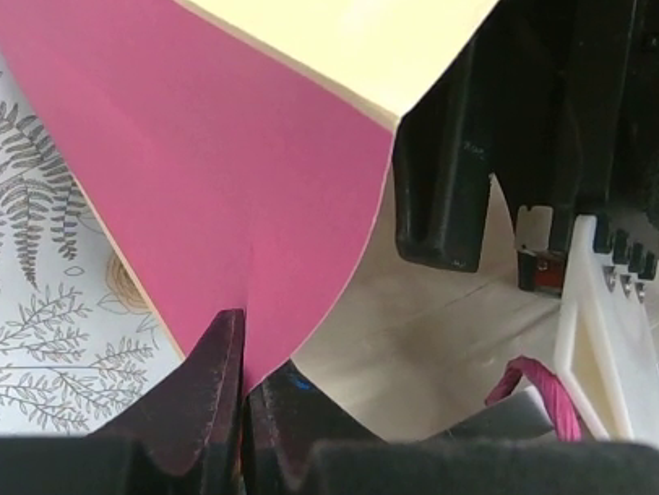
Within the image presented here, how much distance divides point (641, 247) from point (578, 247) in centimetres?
3.6

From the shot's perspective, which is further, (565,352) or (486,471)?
(565,352)

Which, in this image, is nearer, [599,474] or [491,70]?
[599,474]

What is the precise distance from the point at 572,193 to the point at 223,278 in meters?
0.072

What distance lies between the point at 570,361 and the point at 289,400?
6.5 cm

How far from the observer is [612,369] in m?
0.136

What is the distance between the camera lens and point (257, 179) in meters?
0.109

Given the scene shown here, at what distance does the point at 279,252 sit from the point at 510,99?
0.064 meters

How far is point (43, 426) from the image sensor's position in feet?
1.001

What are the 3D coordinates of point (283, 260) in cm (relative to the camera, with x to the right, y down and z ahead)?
(-0.8, 0.2, 10.8)

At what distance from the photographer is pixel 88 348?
31.4 centimetres

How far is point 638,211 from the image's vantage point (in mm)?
148

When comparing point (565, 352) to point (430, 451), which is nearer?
point (430, 451)

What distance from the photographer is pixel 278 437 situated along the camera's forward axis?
0.256 feet

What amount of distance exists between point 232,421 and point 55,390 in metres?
0.258

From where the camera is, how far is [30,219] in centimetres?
30.0

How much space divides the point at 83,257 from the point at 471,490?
0.309m

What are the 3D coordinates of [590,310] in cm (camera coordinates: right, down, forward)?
(5.3, 1.3, 13.7)

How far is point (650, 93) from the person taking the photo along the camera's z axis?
13.1 cm

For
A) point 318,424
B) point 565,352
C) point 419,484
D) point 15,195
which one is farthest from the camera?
point 15,195

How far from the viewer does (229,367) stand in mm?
106

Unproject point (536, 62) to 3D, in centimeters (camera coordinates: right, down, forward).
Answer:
(4.4, -4.0, 14.4)

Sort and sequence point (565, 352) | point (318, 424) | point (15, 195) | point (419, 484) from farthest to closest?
point (15, 195), point (565, 352), point (318, 424), point (419, 484)
